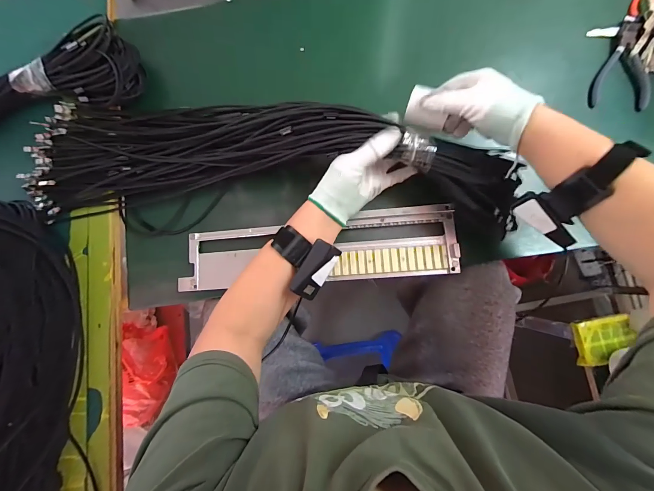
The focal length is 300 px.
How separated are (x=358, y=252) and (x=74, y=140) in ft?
1.575

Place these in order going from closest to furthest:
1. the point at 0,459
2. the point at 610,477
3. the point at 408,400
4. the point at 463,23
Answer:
1. the point at 610,477
2. the point at 408,400
3. the point at 0,459
4. the point at 463,23

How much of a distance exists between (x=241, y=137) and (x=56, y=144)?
31.2 cm

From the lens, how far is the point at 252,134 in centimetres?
41.9

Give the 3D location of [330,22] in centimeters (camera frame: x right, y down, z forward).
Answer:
(0.7, -41.9, 55.8)

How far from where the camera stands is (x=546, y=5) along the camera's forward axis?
471 mm

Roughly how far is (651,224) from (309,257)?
313 millimetres

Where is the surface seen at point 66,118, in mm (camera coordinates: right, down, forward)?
(-419, -204, 477)

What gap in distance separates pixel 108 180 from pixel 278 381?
402 mm

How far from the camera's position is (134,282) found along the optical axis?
0.461 meters

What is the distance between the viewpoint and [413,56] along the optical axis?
604 millimetres

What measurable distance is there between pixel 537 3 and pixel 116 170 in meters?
0.714

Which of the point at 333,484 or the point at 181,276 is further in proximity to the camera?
the point at 181,276

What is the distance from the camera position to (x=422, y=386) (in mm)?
352

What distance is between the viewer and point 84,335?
0.435 metres

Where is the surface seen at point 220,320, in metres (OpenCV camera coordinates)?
(-0.129, 0.091, 0.358)

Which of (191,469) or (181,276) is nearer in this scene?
(191,469)

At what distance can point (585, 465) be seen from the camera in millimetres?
196

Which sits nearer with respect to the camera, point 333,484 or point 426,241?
point 333,484

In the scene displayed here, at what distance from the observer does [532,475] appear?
0.631ft

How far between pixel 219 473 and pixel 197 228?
1.146 ft

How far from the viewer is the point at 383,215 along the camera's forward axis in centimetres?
43.9

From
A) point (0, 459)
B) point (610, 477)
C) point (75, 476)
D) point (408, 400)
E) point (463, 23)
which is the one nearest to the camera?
point (610, 477)
